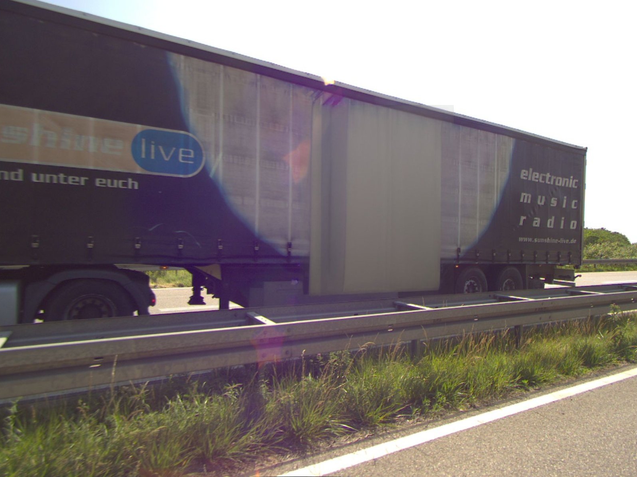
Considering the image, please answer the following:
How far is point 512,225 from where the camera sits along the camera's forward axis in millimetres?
9002

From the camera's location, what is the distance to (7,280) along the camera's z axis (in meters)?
4.54

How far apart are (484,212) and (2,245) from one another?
8.42 m

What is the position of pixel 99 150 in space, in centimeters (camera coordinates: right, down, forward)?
(-264, -102, 462)

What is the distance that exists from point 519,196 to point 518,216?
43cm

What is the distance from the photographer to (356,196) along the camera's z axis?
22.0 ft

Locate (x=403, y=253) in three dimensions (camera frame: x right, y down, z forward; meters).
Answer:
(1.56, 0.27, 7.28)

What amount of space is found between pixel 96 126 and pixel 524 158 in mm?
8713

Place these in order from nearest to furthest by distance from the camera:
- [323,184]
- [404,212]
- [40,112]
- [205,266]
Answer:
[40,112] → [205,266] → [323,184] → [404,212]

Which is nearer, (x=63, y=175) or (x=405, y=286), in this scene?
(x=63, y=175)

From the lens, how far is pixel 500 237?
29.0 ft

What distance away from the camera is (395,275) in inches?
311

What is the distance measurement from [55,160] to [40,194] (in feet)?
1.33

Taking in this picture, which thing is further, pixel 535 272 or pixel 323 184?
pixel 535 272

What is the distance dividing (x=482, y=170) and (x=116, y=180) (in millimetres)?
7071

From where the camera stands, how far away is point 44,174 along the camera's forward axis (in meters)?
4.35

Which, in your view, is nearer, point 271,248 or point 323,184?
point 271,248

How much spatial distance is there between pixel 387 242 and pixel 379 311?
10.8 feet

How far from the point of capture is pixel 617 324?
586 cm

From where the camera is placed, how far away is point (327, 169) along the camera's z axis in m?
6.39

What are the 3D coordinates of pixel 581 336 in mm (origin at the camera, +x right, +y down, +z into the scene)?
(3701, 1330, 5671)

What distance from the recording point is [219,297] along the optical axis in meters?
5.51

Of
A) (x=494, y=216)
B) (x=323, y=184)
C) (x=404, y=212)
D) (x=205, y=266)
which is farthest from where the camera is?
(x=494, y=216)
